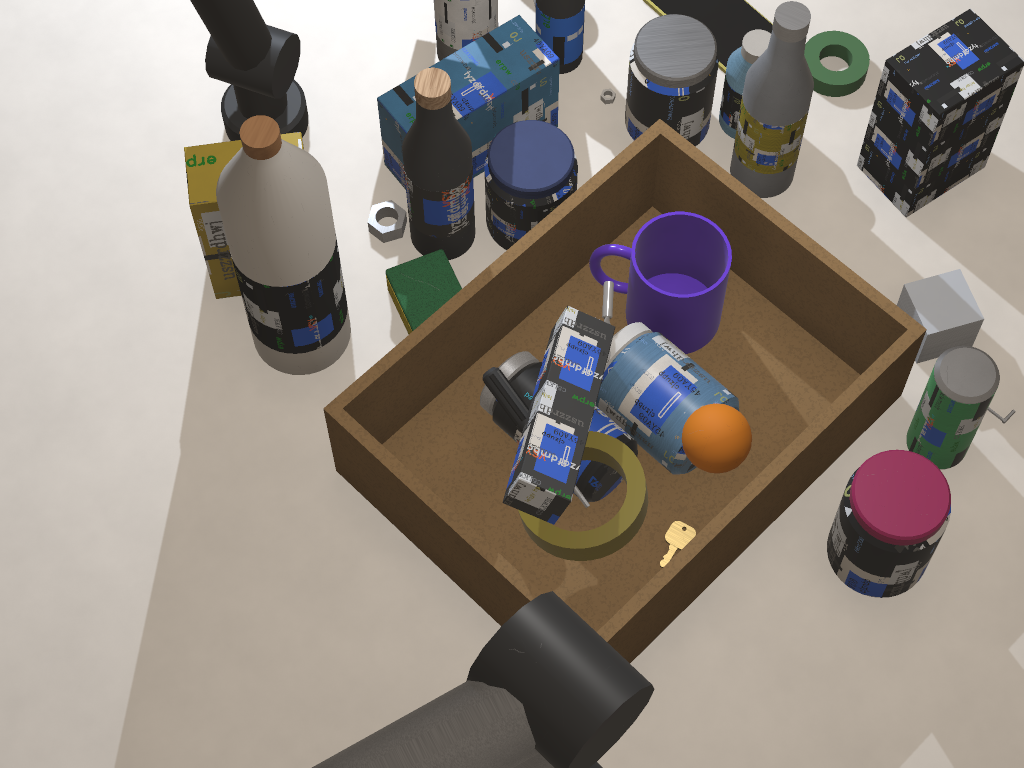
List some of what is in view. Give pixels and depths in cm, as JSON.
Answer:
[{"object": "jar", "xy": [526, 178], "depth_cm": 166.0}, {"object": "bottle", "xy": [284, 250], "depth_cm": 151.0}]

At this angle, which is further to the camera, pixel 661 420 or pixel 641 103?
pixel 641 103

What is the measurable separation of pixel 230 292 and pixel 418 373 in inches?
8.60

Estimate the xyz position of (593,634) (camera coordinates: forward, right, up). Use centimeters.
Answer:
(117.8, 5.0, -15.4)

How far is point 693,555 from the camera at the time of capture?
1.485 meters

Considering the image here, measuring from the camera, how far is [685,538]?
1.615 m

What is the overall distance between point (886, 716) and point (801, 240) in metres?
0.401

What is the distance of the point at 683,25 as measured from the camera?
67.85 inches

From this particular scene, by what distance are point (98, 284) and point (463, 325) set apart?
0.358 meters

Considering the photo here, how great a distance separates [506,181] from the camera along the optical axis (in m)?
1.658

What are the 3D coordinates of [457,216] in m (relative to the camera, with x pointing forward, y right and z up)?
(1.691, -0.048, 0.148)

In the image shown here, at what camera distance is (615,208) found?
1.705 m

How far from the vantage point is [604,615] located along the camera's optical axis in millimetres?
1587

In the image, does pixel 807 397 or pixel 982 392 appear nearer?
pixel 982 392

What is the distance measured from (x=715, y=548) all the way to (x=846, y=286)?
25.7 centimetres

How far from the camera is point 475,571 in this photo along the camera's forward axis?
1.531 metres

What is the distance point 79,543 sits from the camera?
1623 mm

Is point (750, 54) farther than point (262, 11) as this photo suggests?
No
